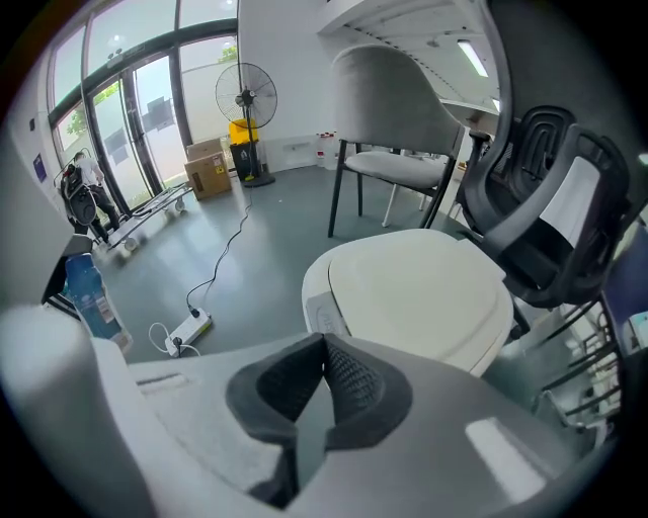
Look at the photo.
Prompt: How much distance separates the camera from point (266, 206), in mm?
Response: Approximately 1241 mm.

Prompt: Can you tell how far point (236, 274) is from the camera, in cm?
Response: Estimated at 70.1 cm.

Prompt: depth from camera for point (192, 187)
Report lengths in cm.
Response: It's about 141.9 cm away.

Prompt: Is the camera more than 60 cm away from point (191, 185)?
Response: Yes

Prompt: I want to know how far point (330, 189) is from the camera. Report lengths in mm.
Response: Close to 1494 mm.

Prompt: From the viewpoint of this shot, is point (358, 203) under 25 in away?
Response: No

